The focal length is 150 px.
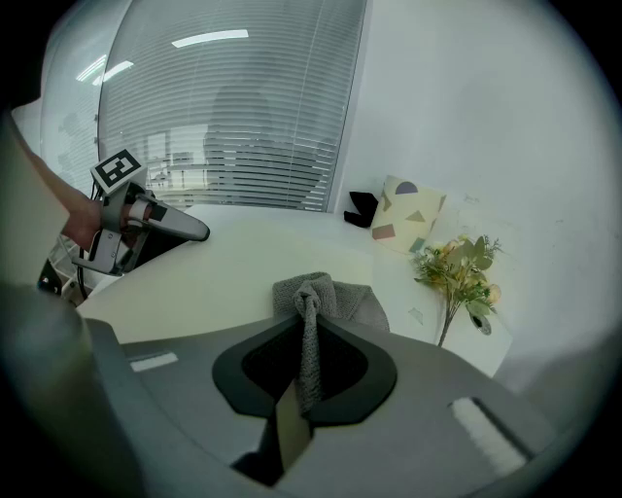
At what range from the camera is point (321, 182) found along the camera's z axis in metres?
0.53

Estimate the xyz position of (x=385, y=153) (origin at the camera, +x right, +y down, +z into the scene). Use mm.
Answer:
(274, -334, 460)

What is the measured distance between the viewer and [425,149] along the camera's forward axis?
43.2 cm

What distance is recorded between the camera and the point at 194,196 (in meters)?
0.47

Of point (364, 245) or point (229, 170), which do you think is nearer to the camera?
point (364, 245)

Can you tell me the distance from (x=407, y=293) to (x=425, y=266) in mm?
97

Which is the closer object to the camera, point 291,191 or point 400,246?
point 400,246

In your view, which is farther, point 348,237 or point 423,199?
point 348,237

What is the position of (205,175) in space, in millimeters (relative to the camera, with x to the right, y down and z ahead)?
(-387, -249, 442)

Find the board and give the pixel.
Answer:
[233, 267]

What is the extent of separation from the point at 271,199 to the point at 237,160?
0.19m

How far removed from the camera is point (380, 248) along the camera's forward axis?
372mm

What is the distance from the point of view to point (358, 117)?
0.39 metres

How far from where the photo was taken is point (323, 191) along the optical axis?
0.55 m

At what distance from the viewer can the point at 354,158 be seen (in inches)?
18.15

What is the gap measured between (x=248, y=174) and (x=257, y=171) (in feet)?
0.11

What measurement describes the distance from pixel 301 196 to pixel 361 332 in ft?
1.76

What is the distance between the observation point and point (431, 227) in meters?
0.33

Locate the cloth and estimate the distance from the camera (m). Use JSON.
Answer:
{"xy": [311, 336], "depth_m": 0.092}
